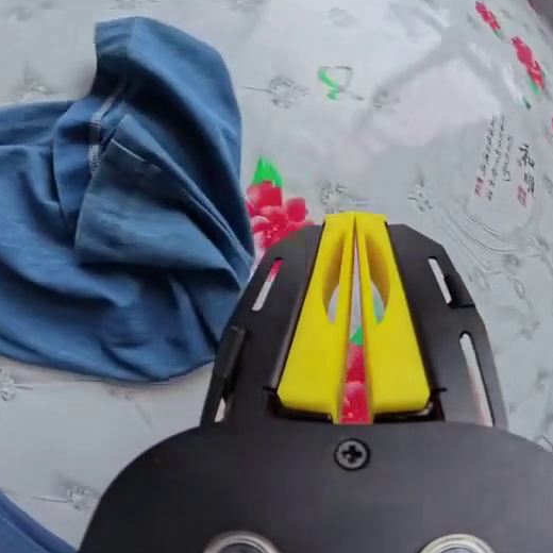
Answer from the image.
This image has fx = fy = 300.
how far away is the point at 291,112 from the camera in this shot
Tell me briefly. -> About 20.3 centimeters.
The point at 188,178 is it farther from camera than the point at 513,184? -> no
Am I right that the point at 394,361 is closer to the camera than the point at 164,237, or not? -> yes
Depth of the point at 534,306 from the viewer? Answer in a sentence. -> It's roughly 29.2 centimeters from the lens.
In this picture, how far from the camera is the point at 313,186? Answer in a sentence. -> The point at 313,186 sits about 20.9 centimeters away.
